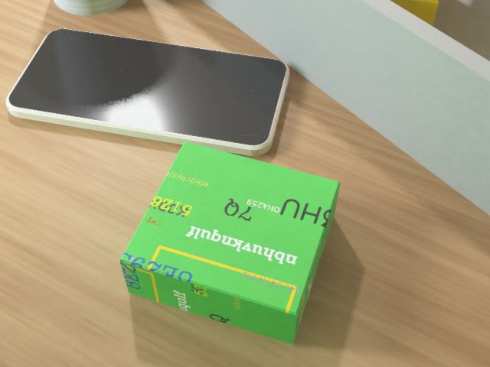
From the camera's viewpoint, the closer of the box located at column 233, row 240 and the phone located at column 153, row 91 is the box.
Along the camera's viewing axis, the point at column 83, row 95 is 37.9 cm out.
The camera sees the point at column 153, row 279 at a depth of 28.7 cm.
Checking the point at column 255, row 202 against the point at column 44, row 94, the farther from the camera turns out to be the point at column 44, row 94.
